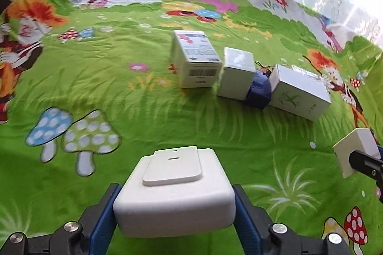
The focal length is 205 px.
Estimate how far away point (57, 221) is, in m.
0.138
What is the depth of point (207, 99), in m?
0.227
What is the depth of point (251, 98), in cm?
21.9
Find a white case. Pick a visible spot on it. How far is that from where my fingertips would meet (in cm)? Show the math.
Where the fingertips would meet: pixel (174, 186), depth ≈ 13.1 cm
White case: pixel (175, 192), depth ≈ 9.8 cm
Ahead = object depth − fingertip depth = 9.8 − 13.1 = -3.3 cm
Right of the fingertips ≈ 0.1 cm
Down from the fingertips ≈ -0.5 cm
Straight-line distance = √(ahead² + right² + down²) = √((-3.3)² + 0.1² + (-0.5)²) = 3.3 cm
